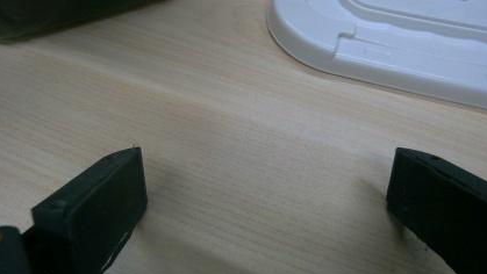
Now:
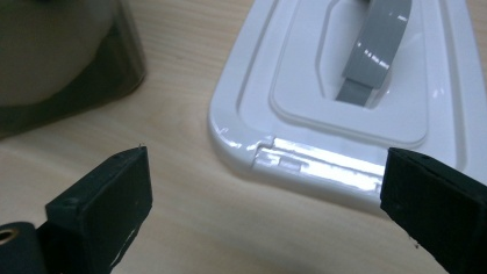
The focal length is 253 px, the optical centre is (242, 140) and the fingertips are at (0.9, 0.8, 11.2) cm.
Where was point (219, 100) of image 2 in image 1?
out of view
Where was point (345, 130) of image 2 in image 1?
[435, 21]
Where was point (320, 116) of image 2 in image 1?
[403, 7]
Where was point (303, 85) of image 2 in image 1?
out of view
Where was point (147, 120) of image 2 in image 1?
[196, 21]
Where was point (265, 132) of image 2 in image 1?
[345, 22]
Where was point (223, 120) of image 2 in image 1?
[292, 11]
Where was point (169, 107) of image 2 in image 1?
[220, 9]
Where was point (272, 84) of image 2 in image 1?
out of view
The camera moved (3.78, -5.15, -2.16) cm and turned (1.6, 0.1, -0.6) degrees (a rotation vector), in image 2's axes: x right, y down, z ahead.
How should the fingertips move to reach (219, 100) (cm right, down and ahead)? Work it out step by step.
Same point in image 1: out of view, so can't triangulate
Depth ≈ 16.2 cm
Right of the camera = (x - centre x) · depth / focal length = (219 - 242) · 16.2 / 253 = -1.5 cm
Down from the camera = (y - centre y) · depth / focal length = (100 - 140) · 16.2 / 253 = -2.6 cm
Offset = (right, down, depth) - fingertips = (-1.5, -2.6, 16.2) - (0.9, 0.8, 11.2) = (-2.4, -3.4, 5.0) cm
If I closed now, would that point be between the fingertips? no
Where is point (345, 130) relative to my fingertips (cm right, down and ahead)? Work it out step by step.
Same point in image 1: (435, 21)
Lens distortion: small
Corrected for the turn = (435, 21) rotated by (-1.6, -0.1, 0.6) degrees = (433, 32)
Parallax in y = 32 - 130 = -98 px
Pixels from centre = 32 - 140 = -108 px
Depth = (focal length · move down - pixels from centre · move ahead) / parallax = (253 · (-5.15) - (-108) · (-2.16)) / (-98) = (-1302.95 - 233.28) / (-98) = -1536.23 / (-98) = 15.7 cm
Right of the camera = (x - centre x) · depth / focal length = (345 - 242) · 15.7 / 253 = 6.4 cm
Down from the camera = (y - centre y) · depth / focal length = (130 - 140) · 15.7 / 253 = -0.6 cm
Offset = (right, down, depth) - fingertips = (6.4, -0.6, 15.7) - (0.9, 0.8, 11.2) = (5.5, -1.4, 4.5) cm
If I closed now, would that point be between the fingertips? no
